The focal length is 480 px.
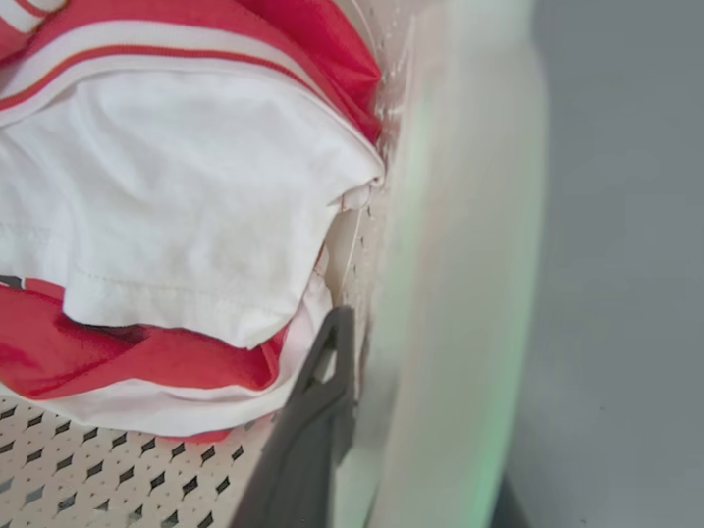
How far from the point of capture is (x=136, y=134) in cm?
16.6

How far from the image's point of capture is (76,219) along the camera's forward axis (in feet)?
0.551

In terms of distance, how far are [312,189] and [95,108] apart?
76mm

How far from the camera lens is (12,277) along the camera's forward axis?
181 mm

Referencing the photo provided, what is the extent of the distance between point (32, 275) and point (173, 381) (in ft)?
0.210

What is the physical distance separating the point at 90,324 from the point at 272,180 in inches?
3.62

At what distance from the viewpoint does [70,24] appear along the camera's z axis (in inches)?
6.29

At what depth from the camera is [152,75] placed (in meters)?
0.159

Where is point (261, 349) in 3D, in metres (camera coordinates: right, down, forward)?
(-0.034, 0.032, 0.181)

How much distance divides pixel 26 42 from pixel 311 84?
0.315 ft

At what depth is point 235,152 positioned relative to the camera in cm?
16.5

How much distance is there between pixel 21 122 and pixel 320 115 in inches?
4.05

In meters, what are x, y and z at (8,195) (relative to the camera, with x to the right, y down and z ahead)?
(-0.122, -0.024, 0.174)

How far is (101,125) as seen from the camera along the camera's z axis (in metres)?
0.165

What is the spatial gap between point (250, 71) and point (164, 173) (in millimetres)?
45

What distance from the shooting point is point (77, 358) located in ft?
0.600

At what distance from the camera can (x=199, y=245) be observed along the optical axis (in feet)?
0.560

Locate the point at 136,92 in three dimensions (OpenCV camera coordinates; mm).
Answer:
(-70, -56, 161)
